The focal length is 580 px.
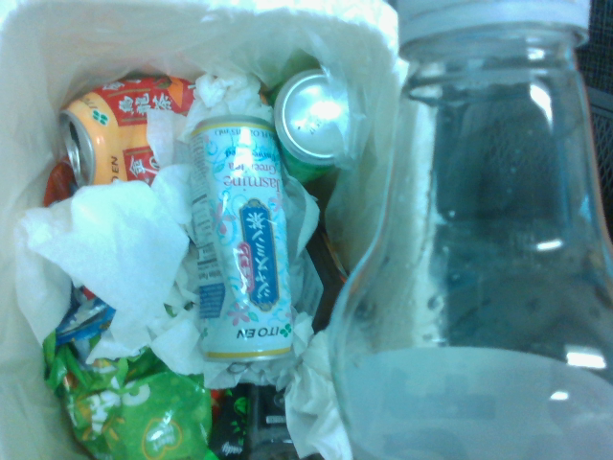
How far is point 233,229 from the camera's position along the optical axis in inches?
12.35

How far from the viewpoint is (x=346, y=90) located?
311 mm

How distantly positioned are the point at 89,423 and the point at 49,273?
0.087 metres

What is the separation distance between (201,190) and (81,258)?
7.2 centimetres

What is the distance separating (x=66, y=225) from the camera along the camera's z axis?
29.5 centimetres

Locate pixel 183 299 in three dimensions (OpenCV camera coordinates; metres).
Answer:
(-0.072, 0.043, 0.335)

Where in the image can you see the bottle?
(488, 241)

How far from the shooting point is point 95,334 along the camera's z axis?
32.7 centimetres

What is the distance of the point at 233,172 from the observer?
1.039 feet

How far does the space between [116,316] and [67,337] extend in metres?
0.042

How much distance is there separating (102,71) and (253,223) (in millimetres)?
130

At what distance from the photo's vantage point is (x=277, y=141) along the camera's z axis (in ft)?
1.086

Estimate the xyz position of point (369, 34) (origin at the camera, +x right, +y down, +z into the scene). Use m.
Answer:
(0.030, -0.093, 0.285)

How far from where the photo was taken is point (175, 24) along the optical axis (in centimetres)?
28.8

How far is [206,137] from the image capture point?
323 mm
